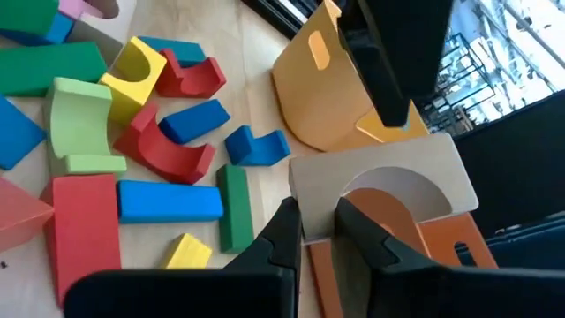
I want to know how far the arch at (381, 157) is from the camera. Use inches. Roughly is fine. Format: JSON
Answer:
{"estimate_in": 4}
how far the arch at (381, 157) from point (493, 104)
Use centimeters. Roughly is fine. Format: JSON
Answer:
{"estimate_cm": 492}
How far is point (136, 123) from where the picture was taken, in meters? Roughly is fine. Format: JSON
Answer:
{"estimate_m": 0.18}
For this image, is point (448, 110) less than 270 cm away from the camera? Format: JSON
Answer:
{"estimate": false}
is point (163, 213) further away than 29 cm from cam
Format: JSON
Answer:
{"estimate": false}
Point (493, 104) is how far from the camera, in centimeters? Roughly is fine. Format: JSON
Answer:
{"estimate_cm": 401}
